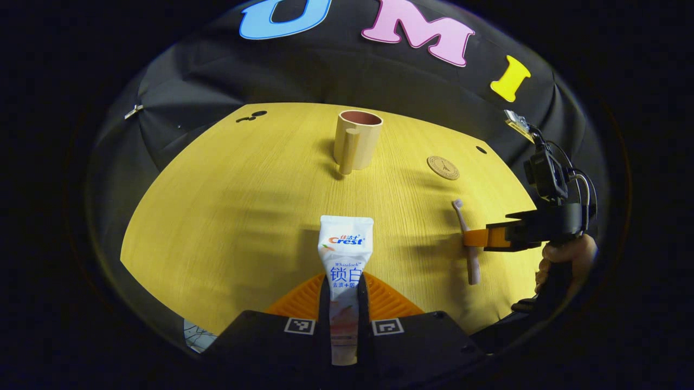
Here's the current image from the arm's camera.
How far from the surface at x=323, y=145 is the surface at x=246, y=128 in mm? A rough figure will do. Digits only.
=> 235
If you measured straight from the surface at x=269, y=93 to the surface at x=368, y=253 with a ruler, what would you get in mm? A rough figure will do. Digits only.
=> 658
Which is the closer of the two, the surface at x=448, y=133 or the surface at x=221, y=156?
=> surface at x=221, y=156
